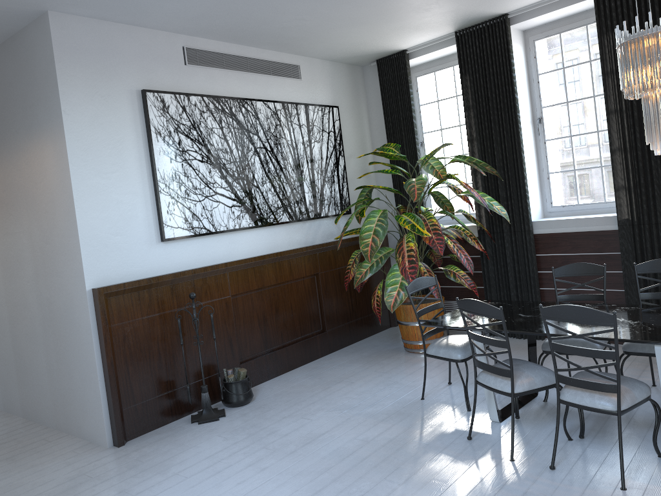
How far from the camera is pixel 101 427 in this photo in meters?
4.38

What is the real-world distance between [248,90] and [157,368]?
2781mm

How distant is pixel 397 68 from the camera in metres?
6.72

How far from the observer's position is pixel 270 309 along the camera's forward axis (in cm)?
574

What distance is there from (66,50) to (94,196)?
1114 mm

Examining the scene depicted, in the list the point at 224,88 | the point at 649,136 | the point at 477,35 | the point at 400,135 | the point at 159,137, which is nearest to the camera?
the point at 649,136

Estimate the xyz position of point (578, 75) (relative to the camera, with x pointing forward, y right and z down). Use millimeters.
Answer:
(5704, 2469, -1487)

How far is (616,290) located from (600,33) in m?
2.34

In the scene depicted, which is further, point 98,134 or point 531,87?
point 531,87

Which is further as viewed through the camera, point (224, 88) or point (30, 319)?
point (224, 88)

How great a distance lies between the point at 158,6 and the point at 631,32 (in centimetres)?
397

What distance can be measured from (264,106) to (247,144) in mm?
482

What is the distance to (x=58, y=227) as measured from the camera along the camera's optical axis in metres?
4.48

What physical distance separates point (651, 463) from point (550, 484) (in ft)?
1.96

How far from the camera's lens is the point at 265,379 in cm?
556

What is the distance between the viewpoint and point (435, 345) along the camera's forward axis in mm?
4446

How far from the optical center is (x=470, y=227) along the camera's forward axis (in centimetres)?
637

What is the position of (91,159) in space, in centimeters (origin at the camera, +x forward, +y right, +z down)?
(441, -184, -50)

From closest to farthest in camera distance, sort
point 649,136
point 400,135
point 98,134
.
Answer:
1. point 649,136
2. point 98,134
3. point 400,135

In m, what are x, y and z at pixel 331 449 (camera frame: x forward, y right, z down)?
(3.84, 0.01, 1.50)

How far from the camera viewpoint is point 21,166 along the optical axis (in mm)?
4797

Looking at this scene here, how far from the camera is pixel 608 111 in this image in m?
5.13

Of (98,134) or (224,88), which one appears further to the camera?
(224,88)
